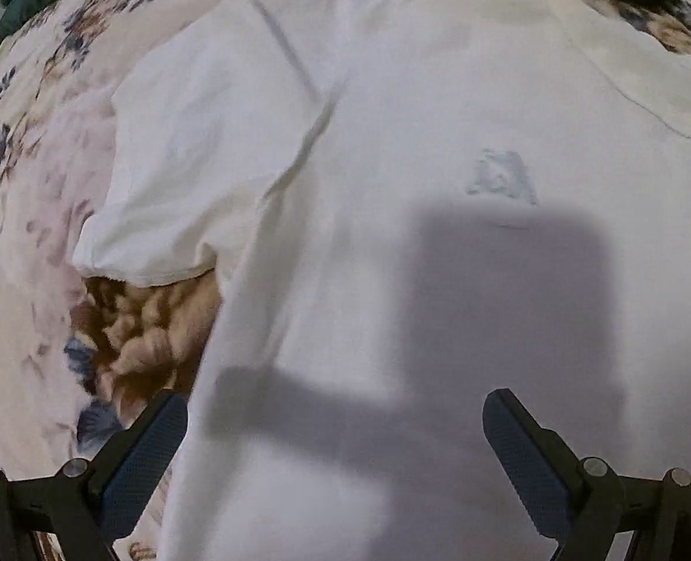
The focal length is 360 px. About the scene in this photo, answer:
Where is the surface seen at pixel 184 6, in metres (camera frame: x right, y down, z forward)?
(-0.129, -0.225, 0.203)

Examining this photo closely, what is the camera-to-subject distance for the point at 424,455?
129 millimetres

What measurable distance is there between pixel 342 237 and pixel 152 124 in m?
0.140

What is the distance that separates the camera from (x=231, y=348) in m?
0.147

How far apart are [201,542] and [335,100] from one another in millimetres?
235

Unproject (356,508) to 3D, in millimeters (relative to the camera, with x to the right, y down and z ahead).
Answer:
(5, 97, 129)

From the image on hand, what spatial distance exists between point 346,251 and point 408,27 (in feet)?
0.439

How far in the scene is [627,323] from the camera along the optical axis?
0.119 meters

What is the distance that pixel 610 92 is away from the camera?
132 mm

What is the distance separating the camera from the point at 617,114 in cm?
13.0

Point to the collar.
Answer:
(681, 112)

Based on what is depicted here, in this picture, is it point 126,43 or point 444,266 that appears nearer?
point 444,266

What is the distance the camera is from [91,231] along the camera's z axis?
0.169 meters

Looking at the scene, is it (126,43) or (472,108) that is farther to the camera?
(126,43)

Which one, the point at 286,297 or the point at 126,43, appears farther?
the point at 126,43

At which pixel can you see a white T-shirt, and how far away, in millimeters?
(420, 170), 145 millimeters

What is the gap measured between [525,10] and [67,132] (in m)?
0.338

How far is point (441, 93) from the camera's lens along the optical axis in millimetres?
148

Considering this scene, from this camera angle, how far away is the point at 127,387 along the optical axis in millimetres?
149

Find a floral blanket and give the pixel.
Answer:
(29, 216)
